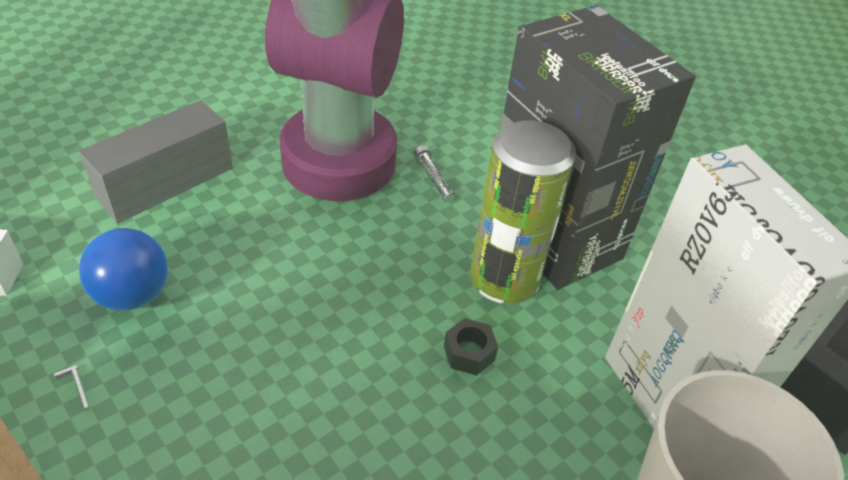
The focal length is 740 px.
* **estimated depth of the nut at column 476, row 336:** 51.4 centimetres
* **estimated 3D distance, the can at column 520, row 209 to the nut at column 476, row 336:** 10.0 centimetres
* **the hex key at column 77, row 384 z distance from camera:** 47.1 centimetres
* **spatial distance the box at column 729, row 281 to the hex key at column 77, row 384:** 39.5 centimetres
